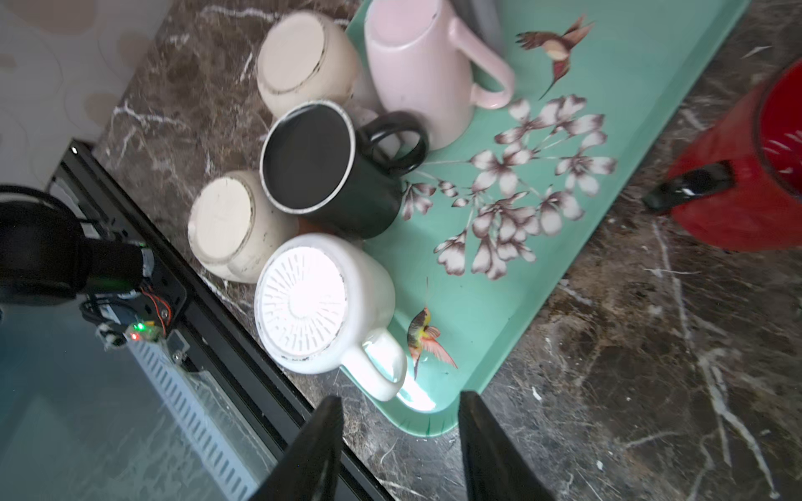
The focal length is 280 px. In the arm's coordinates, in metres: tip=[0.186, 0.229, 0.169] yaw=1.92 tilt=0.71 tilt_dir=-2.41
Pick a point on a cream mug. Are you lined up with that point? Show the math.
Cream mug: pixel (238, 228)
Going straight down, the gripper lands at: (456, 347)
Offset right in the picture ≈ -0.148 m
Offset up in the picture ≈ 0.085 m
Picture right, in the arm's axes = (cos(yaw), sin(yaw)) = (cos(1.92), sin(1.92)) = (-0.342, 0.940)
Picture up, in the arm's axes = (-sin(yaw), cos(yaw)) = (-0.940, -0.342)
Move = offset right * picture right + offset up * picture up = -0.148 * (-0.342, 0.940) + 0.085 * (-0.940, -0.342) = (-0.029, -0.168) m
New position = tip + move = (0.186, 0.229) + (-0.029, -0.168) = (0.157, 0.061) m
Length of the move = sqrt((-0.029)^2 + (-0.168)^2) = 0.170 m
Lined up (within 0.02 m)? 0.170 >= 0.02, so no
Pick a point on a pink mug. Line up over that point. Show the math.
Pink mug: pixel (421, 44)
Going straight down, the gripper lands at: (456, 347)
Offset right in the picture ≈ -0.003 m
Offset up in the picture ≈ 0.182 m
Picture right, in the arm's axes = (cos(yaw), sin(yaw)) = (cos(1.92), sin(1.92)) = (-0.342, 0.940)
Picture up, in the arm's axes = (-sin(yaw), cos(yaw)) = (-0.940, -0.342)
Move = offset right * picture right + offset up * picture up = -0.003 * (-0.342, 0.940) + 0.182 * (-0.940, -0.342) = (-0.170, -0.065) m
New position = tip + move = (0.186, 0.229) + (-0.170, -0.065) = (0.016, 0.164) m
Length of the move = sqrt((-0.170)^2 + (-0.065)^2) = 0.182 m
Lined up already (within 0.02 m)? 0.182 >= 0.02, so no
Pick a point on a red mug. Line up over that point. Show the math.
Red mug: pixel (731, 192)
Going straight down, the gripper lands at: (456, 347)
Offset right in the picture ≈ 0.155 m
Offset up in the picture ≈ 0.088 m
Picture right, in the arm's axes = (cos(yaw), sin(yaw)) = (cos(1.92), sin(1.92)) = (-0.342, 0.940)
Picture up, in the arm's axes = (-sin(yaw), cos(yaw)) = (-0.940, -0.342)
Move = offset right * picture right + offset up * picture up = 0.155 * (-0.342, 0.940) + 0.088 * (-0.940, -0.342) = (-0.136, 0.116) m
New position = tip + move = (0.186, 0.229) + (-0.136, 0.116) = (0.050, 0.345) m
Length of the move = sqrt((-0.136)^2 + 0.116^2) = 0.179 m
Lined up already (within 0.02 m)? 0.179 >= 0.02, so no
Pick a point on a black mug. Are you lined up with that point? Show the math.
Black mug: pixel (330, 178)
Going straight down, the gripper lands at: (456, 347)
Offset right in the picture ≈ -0.069 m
Offset up in the picture ≈ 0.111 m
Picture right, in the arm's axes = (cos(yaw), sin(yaw)) = (cos(1.92), sin(1.92)) = (-0.342, 0.940)
Picture up, in the arm's axes = (-sin(yaw), cos(yaw)) = (-0.940, -0.342)
Move = offset right * picture right + offset up * picture up = -0.069 * (-0.342, 0.940) + 0.111 * (-0.940, -0.342) = (-0.081, -0.103) m
New position = tip + move = (0.186, 0.229) + (-0.081, -0.103) = (0.105, 0.126) m
Length of the move = sqrt((-0.081)^2 + (-0.103)^2) = 0.131 m
Lined up (within 0.02 m)? 0.131 >= 0.02, so no
